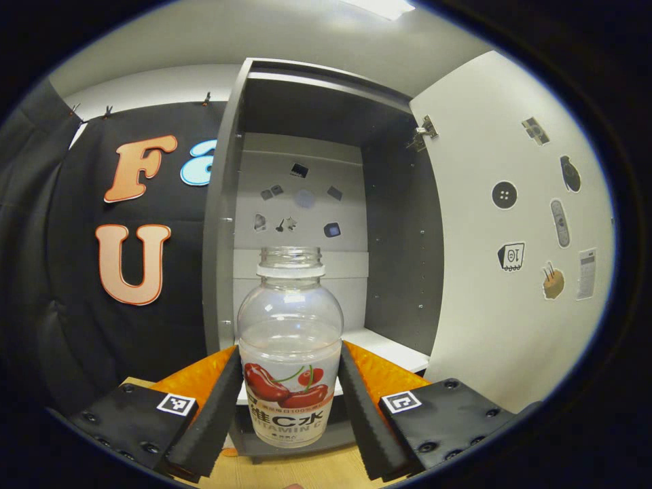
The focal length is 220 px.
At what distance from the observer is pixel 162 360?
483 mm

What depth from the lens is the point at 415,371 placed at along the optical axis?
29.8 centimetres

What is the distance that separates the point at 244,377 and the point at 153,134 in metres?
1.007

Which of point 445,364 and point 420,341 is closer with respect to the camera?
point 445,364

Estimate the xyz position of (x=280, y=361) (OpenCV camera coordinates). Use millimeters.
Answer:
(-21, 69, 95)

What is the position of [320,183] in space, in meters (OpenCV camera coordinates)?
(-0.012, -0.192, 0.577)

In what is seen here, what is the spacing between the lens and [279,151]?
1.802ft

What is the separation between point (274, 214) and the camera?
0.517 m

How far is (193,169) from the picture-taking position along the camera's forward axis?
24.54 inches

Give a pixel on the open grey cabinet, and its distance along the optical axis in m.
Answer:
(289,101), 0.360 m

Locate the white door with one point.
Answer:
(506, 224)

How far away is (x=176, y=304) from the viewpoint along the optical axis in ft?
1.750

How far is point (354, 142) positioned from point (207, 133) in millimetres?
574

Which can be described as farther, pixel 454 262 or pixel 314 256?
pixel 454 262

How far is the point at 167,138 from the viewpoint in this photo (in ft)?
1.944

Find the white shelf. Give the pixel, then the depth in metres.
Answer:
[390, 348], 0.405 metres

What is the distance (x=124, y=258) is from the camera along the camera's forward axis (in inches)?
18.99

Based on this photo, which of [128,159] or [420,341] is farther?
[128,159]

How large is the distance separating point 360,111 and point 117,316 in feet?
3.286

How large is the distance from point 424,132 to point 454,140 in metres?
0.082
